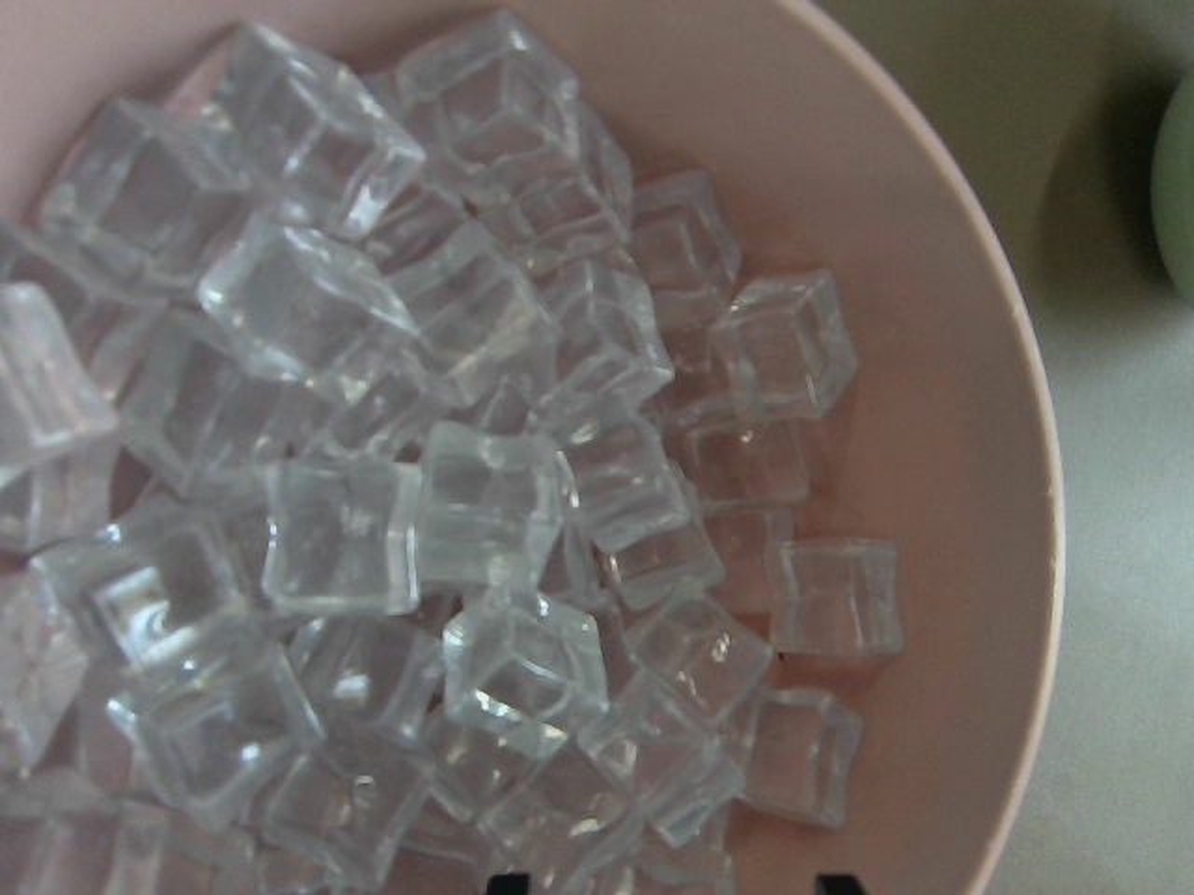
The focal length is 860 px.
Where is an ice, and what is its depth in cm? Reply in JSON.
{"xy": [834, 606], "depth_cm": 18.5}
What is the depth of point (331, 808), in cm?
15.4
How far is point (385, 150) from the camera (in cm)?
13.6
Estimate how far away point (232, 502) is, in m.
0.143
